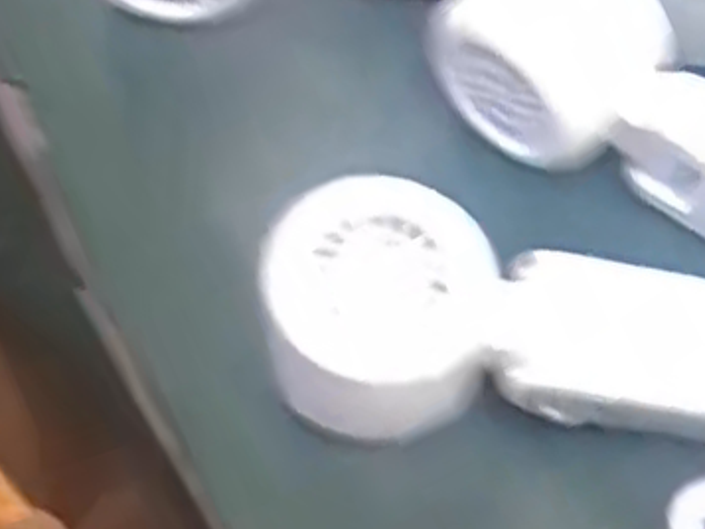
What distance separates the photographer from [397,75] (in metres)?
0.463

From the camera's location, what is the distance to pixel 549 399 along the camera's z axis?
33.9 cm

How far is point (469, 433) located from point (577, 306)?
0.151ft

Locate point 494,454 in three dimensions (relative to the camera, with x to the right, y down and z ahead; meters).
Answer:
(0.039, 0.053, 0.353)

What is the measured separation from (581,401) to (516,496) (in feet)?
0.120

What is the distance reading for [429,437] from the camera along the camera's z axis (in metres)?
0.353

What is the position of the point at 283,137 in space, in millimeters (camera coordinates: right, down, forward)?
(-24, -46, 484)

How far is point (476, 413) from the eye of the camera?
0.347m

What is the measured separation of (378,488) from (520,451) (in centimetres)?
4.3

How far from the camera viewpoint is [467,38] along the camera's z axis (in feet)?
1.239

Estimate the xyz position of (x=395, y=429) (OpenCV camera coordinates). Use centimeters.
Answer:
(1.2, 4.5, 35.3)

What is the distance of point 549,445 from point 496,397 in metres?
0.021

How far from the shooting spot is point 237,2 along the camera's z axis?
0.424m

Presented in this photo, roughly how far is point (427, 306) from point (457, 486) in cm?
5.8

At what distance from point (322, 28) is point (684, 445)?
7.49 inches

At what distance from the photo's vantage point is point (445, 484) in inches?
14.14

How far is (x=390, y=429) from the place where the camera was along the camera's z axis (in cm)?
35.2

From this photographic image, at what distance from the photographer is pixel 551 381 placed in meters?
0.337
